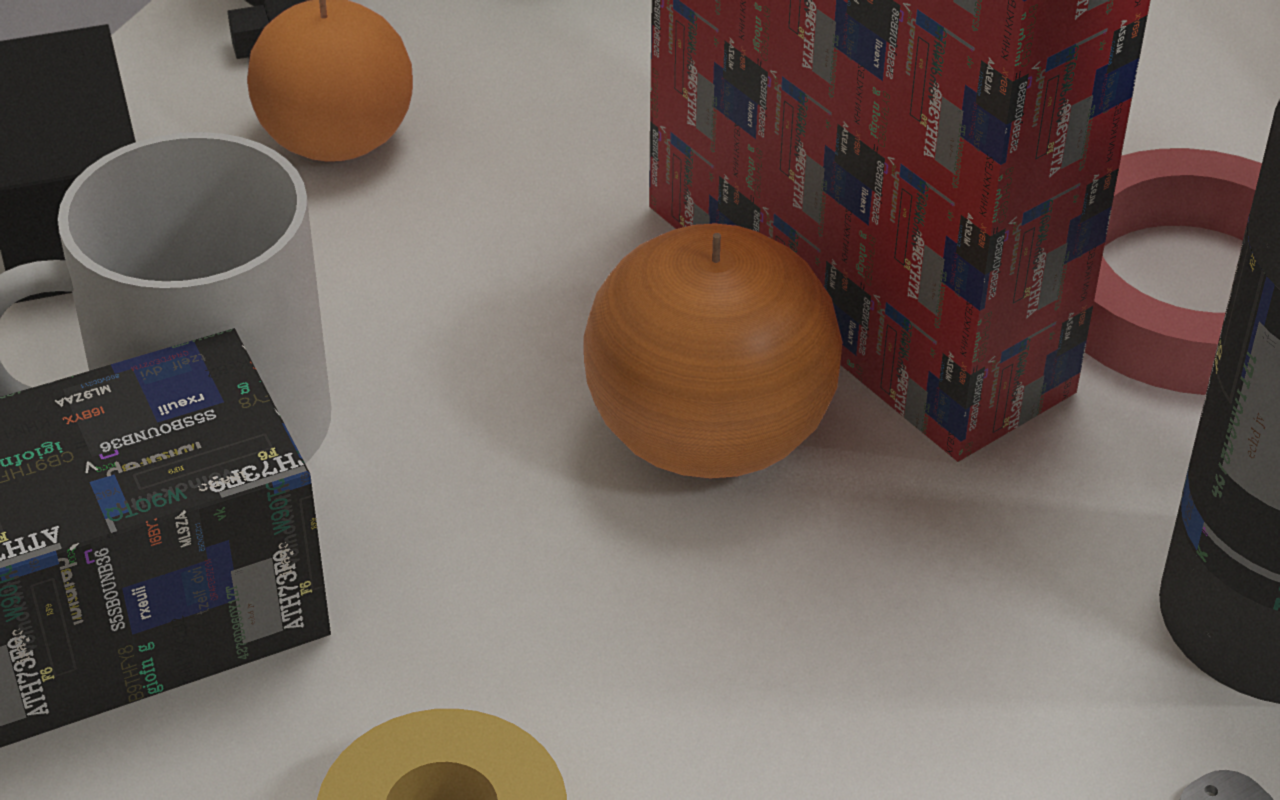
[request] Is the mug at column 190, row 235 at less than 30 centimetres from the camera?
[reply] No
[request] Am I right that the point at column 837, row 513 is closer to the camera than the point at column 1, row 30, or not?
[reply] Yes
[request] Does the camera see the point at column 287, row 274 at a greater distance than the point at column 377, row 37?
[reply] No
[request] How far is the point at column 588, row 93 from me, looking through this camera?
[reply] 93.3 centimetres
